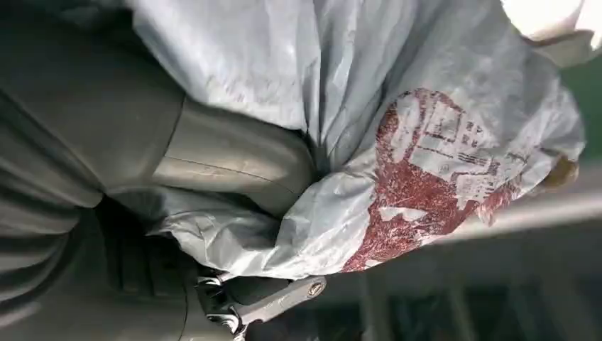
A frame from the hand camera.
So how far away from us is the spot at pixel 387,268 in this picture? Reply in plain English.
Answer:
Relative to the camera, the spot at pixel 387,268 sits at a depth of 295.5cm.
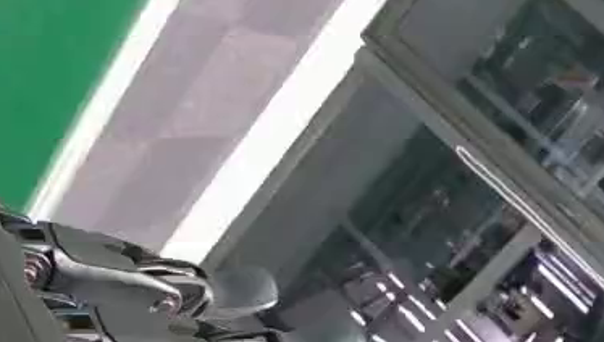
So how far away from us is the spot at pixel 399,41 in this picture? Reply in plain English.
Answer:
Relative to the camera, the spot at pixel 399,41 sits at a depth of 317.9cm.
